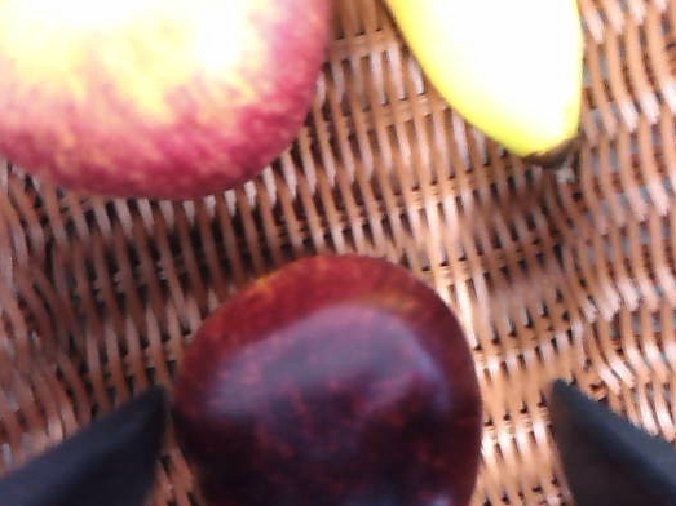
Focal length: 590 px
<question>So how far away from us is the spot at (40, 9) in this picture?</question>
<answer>Close to 8.6 centimeters.</answer>
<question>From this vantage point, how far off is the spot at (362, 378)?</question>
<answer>It's about 9.9 centimeters away.</answer>
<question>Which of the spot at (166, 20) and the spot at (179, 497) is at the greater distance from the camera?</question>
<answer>That's the spot at (179, 497).</answer>
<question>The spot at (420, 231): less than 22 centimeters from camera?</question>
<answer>yes</answer>
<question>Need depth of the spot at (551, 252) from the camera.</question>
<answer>Approximately 16.0 centimeters.</answer>
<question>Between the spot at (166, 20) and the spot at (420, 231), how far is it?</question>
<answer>My estimate is 8.9 centimeters.</answer>
